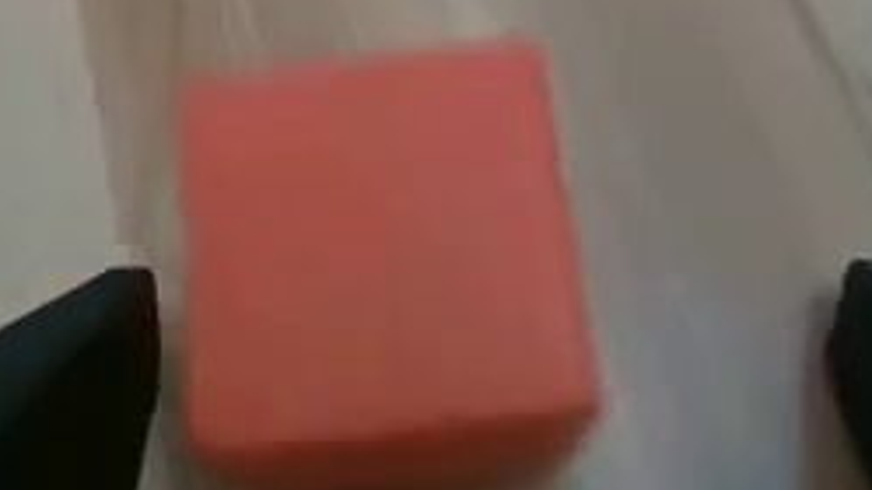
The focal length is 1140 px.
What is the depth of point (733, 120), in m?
0.118
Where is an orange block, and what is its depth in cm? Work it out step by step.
Location: (390, 351)
Opposite edges: (190, 299), (575, 251)
Span in pixels = √((575 - 190)² + (299 - 251)²) = 388 px
Physical span ≈ 3.0 cm
Distance = focal length × physical span / span in pixels = 1140 × 3.0 / 388 = 8.8 cm
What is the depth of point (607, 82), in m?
0.121
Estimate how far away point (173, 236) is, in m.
0.116
